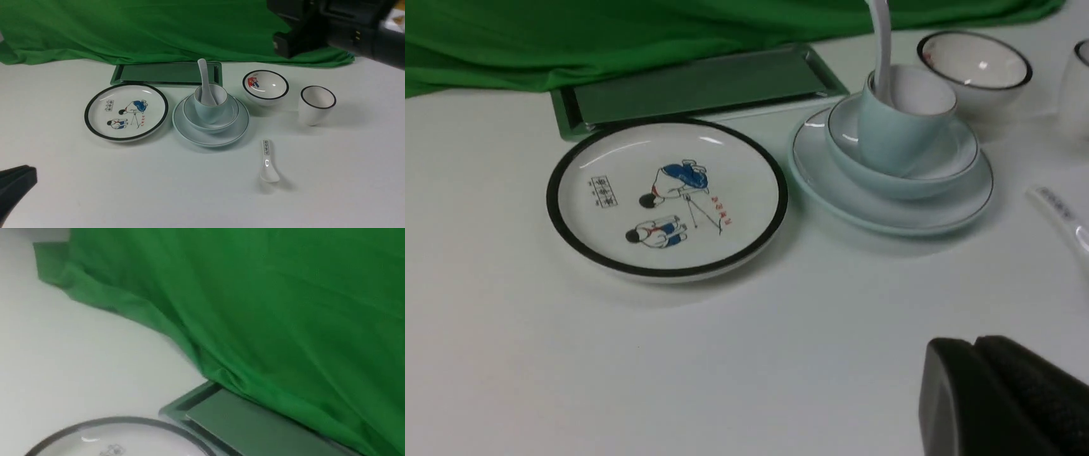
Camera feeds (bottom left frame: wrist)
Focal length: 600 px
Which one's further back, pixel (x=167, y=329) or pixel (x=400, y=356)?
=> pixel (x=167, y=329)
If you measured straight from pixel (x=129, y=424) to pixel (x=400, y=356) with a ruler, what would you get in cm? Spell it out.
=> twenty-eight centimetres
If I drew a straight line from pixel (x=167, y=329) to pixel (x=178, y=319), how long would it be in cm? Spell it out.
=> two centimetres
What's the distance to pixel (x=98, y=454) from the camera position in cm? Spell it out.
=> sixty centimetres
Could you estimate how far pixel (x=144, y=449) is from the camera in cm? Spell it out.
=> sixty-one centimetres
